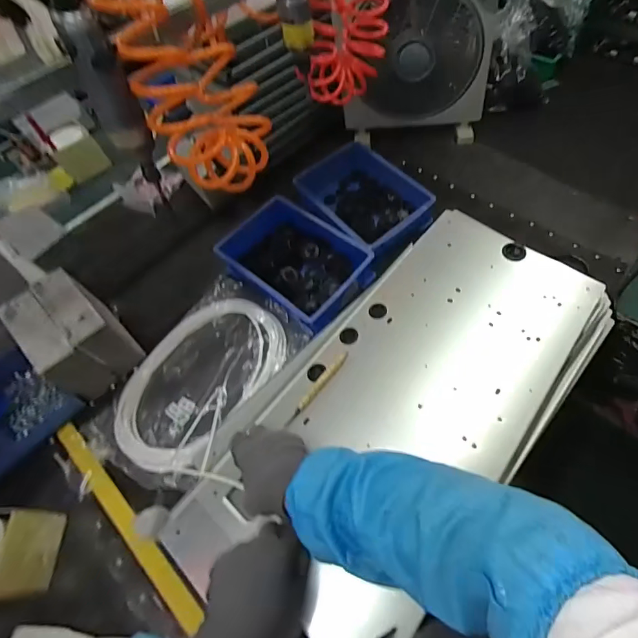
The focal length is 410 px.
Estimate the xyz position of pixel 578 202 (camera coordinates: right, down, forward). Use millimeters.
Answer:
(637, -285, 889)

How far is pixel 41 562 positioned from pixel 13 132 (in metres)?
1.302

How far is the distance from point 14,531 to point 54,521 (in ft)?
0.237

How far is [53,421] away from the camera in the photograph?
2.858 ft

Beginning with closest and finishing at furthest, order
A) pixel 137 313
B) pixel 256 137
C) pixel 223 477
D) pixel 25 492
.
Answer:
pixel 256 137
pixel 223 477
pixel 25 492
pixel 137 313

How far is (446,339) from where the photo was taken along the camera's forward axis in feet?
2.042

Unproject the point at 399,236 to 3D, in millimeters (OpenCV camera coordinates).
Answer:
(182, -184, 862)

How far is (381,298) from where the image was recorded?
68.0 centimetres

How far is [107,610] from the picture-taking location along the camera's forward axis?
72.0cm

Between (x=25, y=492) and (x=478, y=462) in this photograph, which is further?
(x=25, y=492)

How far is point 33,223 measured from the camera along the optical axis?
116.4 cm

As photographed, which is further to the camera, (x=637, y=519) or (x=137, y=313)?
(x=637, y=519)

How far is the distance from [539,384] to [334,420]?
0.294m

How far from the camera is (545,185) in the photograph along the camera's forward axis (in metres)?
0.927

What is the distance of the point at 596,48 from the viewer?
1181mm

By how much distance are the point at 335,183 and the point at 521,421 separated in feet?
2.362

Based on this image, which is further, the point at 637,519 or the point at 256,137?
the point at 637,519

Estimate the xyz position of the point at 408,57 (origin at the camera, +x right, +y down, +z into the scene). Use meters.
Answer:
(0.217, -0.635, 0.889)

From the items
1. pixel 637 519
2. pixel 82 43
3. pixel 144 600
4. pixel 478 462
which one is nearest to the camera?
pixel 82 43

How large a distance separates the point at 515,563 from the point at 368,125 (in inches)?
42.25

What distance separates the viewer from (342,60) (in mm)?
607

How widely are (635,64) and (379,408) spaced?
1434mm

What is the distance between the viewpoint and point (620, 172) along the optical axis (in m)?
0.909
